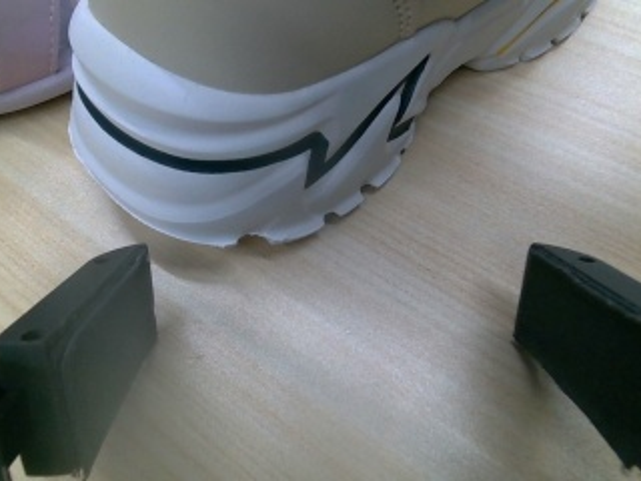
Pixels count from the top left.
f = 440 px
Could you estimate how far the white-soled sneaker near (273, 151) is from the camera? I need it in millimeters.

88

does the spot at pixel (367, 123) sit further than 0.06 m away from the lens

yes

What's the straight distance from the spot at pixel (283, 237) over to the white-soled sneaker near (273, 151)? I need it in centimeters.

2.4

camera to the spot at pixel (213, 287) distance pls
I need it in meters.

0.106

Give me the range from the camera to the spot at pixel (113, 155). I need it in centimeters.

9.1

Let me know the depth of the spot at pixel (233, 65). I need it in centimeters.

7.6

